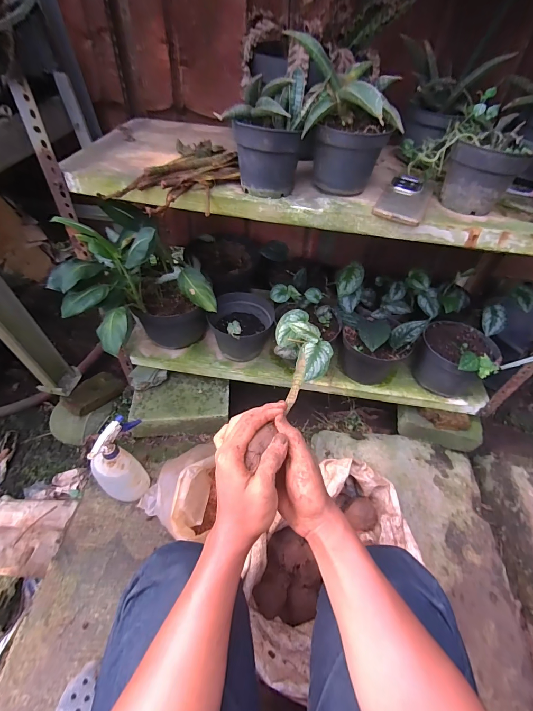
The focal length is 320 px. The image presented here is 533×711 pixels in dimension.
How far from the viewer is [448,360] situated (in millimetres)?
754

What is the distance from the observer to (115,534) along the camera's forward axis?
0.727 m

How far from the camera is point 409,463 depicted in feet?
2.863

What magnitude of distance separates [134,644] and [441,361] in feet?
2.440

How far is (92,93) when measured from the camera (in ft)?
2.902

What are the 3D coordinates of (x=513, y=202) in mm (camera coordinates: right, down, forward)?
(460, -285, 599)

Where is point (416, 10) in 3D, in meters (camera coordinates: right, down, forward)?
(0.314, -0.719, 0.672)

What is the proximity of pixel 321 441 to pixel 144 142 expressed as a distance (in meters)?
0.837

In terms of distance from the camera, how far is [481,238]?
1.707 ft

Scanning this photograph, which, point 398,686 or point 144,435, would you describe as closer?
point 398,686

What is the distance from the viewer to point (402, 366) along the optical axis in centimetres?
90.6

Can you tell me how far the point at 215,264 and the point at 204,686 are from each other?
34.75 inches

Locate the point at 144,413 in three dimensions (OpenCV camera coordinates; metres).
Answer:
(-0.324, 0.153, 0.852)

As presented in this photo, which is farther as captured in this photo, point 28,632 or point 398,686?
point 28,632

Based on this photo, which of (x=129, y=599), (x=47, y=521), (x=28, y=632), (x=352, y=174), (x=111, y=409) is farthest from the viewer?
(x=111, y=409)

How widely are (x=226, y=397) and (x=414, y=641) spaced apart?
0.686 meters

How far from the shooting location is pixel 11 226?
37.52 inches

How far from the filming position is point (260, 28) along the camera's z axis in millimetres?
549

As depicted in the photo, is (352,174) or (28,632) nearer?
(352,174)

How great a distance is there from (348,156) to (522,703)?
1.019 meters

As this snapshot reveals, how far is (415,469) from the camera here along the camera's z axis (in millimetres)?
863

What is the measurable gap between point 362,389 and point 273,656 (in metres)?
0.573

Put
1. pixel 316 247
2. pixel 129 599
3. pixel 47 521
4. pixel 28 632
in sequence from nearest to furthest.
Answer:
pixel 129 599 → pixel 28 632 → pixel 47 521 → pixel 316 247
